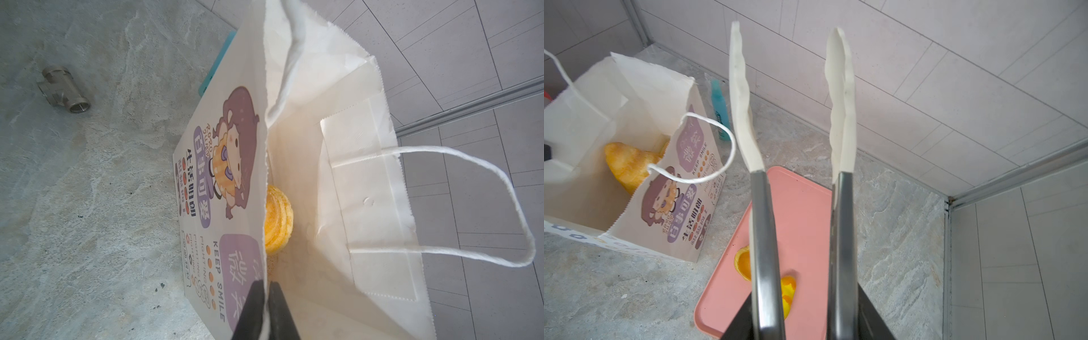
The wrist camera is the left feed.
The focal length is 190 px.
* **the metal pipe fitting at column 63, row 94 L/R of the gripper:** left
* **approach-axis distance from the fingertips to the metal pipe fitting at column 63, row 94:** 19.4 cm
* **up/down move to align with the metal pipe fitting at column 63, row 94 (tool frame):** up by 7.0 cm
